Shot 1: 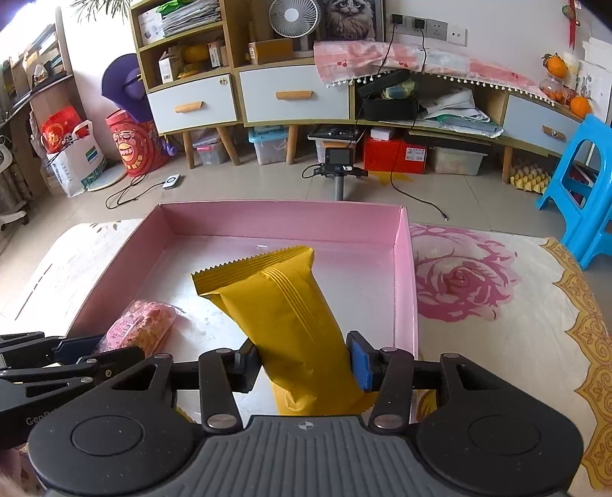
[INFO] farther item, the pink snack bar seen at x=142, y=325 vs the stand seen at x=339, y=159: stand
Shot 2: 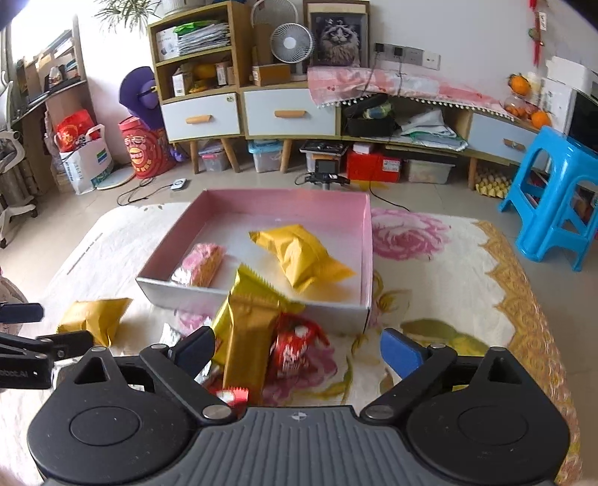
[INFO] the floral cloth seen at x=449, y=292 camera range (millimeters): 299
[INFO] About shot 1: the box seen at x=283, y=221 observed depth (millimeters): 271
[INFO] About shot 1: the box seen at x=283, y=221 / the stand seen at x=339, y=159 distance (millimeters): 613
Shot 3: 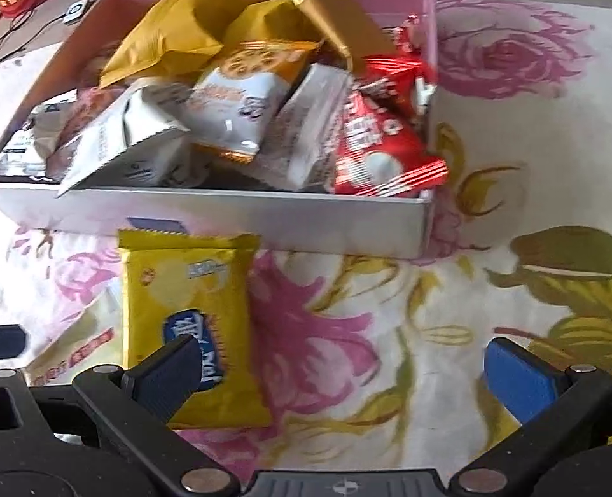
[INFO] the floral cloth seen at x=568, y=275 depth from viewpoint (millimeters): 196
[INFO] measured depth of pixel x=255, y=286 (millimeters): 217
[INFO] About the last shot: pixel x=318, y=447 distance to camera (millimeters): 179
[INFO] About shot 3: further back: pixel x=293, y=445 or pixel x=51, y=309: pixel x=51, y=309
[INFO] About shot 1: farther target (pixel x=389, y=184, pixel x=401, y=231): pixel x=389, y=184
